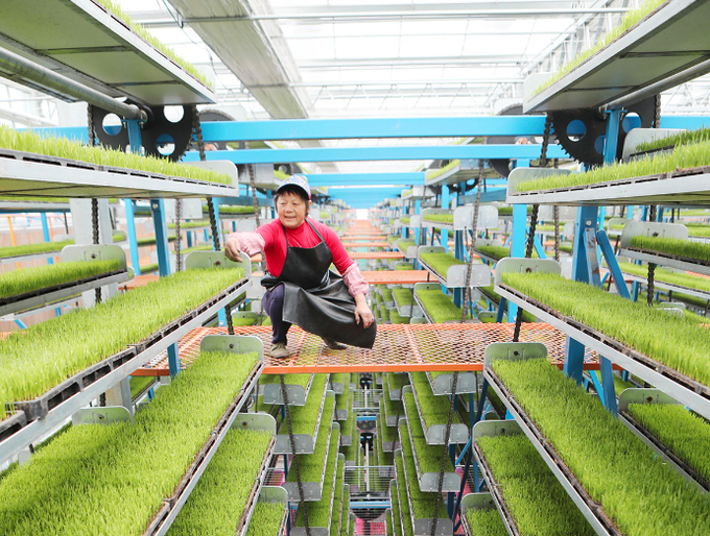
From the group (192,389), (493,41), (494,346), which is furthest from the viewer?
(493,41)

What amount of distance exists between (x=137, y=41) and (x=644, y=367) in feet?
6.71

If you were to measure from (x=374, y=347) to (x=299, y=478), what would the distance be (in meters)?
1.17

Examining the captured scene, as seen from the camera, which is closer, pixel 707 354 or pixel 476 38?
pixel 707 354

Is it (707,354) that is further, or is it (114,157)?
(114,157)

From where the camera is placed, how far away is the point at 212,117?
3.50 meters

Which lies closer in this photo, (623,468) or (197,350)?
(623,468)

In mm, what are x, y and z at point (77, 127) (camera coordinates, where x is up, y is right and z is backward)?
(902, -1780, -2283)

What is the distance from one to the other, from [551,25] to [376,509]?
24.2ft

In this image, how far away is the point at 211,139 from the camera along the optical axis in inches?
95.7

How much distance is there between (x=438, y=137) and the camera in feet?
8.43

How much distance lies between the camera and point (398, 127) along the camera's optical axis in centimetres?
248

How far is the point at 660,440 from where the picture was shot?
5.11ft

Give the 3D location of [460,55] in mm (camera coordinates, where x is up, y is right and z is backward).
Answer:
(3811, 1901, -6379)

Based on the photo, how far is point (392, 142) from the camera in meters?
16.2

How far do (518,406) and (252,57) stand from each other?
448cm

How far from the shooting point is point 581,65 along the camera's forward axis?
156 cm

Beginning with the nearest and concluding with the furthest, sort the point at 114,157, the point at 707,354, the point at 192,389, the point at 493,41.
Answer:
the point at 707,354, the point at 114,157, the point at 192,389, the point at 493,41

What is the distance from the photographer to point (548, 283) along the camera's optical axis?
1.84 metres

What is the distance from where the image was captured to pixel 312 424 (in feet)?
10.8

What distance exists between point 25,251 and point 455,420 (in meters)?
4.98

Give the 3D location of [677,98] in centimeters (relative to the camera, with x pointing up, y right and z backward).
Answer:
(473, 898, -991)

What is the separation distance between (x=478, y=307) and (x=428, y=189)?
2.56 meters
